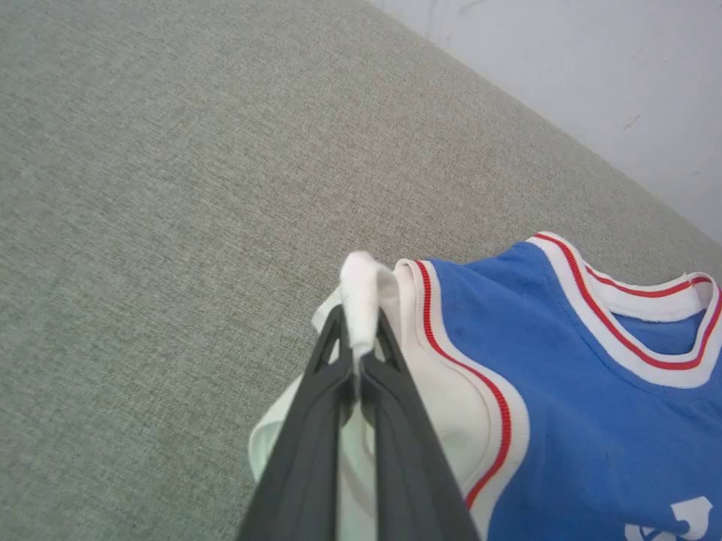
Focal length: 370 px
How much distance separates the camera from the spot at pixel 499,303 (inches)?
6.6 inches
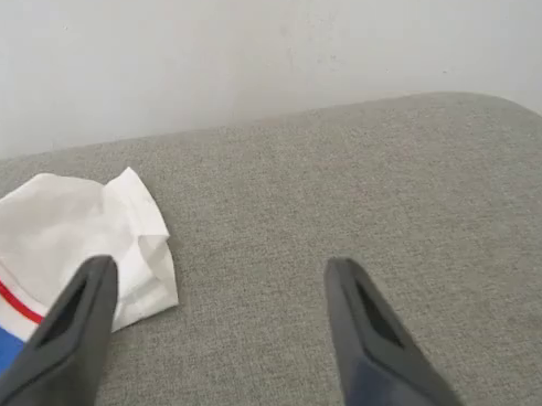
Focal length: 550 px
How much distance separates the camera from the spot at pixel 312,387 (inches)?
9.0 inches
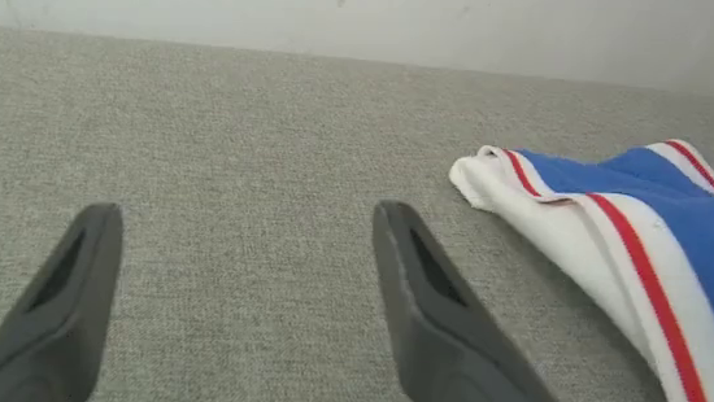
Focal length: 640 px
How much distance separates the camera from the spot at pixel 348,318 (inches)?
8.2 inches
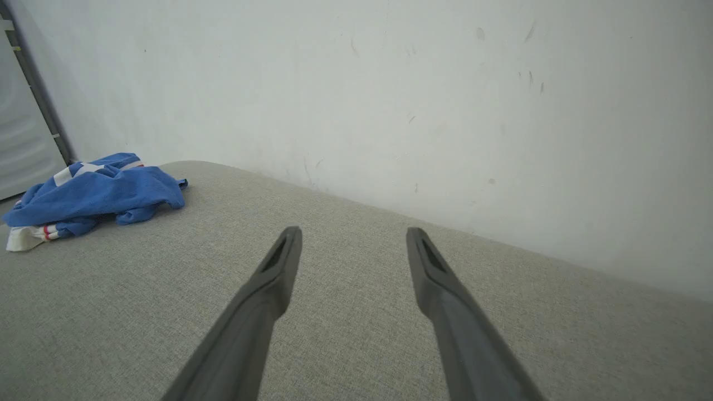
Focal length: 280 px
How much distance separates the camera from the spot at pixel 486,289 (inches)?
11.3 inches
